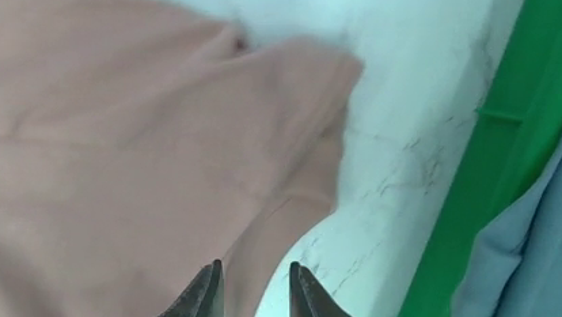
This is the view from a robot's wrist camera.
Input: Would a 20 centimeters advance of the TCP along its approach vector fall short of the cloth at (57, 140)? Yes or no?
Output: No
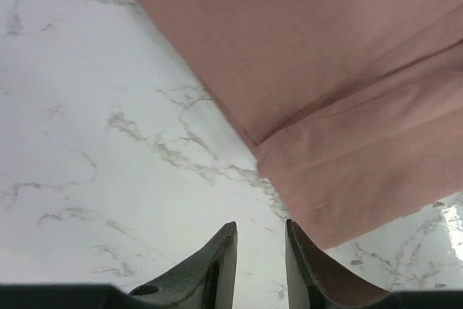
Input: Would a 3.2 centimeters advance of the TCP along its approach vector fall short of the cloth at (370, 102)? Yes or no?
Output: Yes
